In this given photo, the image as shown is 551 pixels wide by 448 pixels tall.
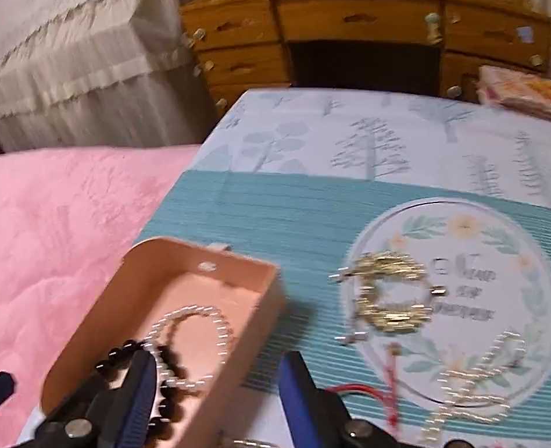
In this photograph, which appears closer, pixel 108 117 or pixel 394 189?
pixel 394 189

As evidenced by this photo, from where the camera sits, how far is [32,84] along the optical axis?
1.342 meters

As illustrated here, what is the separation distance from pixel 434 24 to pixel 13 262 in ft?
3.973

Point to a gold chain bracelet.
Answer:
[390,301]

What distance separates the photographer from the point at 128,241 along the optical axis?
21.66 inches

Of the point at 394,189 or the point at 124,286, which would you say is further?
the point at 394,189

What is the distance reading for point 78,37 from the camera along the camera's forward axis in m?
1.122

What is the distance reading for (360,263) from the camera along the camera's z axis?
11.29 inches

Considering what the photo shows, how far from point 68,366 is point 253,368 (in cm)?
14.7

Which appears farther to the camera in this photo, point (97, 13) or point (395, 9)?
point (97, 13)

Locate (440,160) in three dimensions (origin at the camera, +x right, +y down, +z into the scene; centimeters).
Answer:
(18.8, -7.5, 36.7)

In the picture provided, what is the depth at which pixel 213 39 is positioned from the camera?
1.095 m

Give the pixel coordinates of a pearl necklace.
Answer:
[461,393]

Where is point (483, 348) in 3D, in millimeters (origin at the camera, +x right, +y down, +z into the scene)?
(159, 85, 221)

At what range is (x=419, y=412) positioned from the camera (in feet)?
0.659

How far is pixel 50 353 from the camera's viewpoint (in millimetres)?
422

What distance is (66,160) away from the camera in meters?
0.813

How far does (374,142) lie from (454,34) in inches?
28.74

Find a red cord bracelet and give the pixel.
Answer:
(384,398)

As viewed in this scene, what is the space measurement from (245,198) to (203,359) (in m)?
0.181
